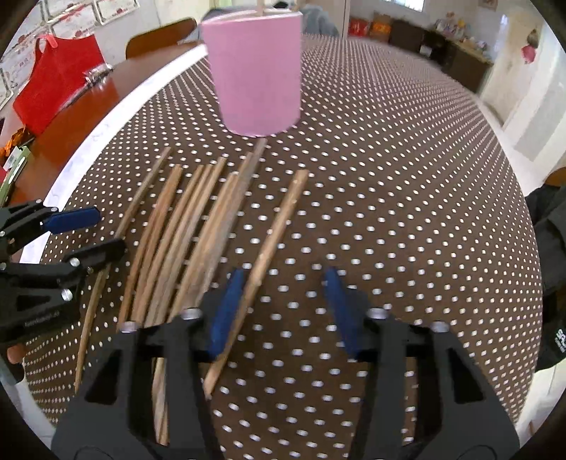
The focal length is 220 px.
Operator: Camera distance of pixel column 269, row 132? Answer in a sentence.
Robot: In camera coordinates, pixel column 269, row 132 has a depth of 0.168 meters.
Operator: Find the depth of pixel column 377, row 260. Answer in a sentence.
Robot: Looking through the camera, pixel column 377, row 260 is about 0.116 meters away.
Operator: Can you tell me which is farther away, pixel column 150, row 166 or pixel column 330, row 318? Answer in a sentence.
Robot: Depth comparison of pixel column 150, row 166 and pixel column 330, row 318: the farther is pixel column 150, row 166.
Operator: Would the pink cup near column 258, row 70 be more than 0.2 meters from the camera in this shot? (yes/no)
Robot: no
